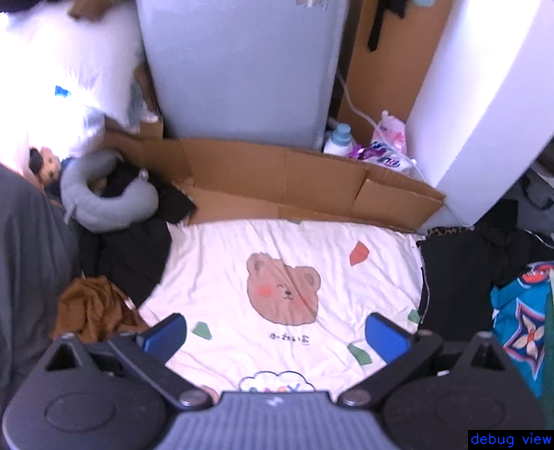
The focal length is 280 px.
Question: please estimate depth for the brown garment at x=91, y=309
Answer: 54.8 centimeters

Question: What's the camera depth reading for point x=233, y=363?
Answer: 58.7 centimeters

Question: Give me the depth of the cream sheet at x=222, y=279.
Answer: 69.3 centimeters

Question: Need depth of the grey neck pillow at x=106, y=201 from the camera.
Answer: 59.8 centimeters

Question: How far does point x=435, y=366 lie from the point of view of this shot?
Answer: 7.4 centimeters

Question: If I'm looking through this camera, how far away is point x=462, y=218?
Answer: 72.8 centimeters

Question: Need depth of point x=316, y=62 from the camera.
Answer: 52.0 centimeters

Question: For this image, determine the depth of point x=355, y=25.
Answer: 61.5 centimeters

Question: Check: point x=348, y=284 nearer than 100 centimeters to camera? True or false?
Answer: True

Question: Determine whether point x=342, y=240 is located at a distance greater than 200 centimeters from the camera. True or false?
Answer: False

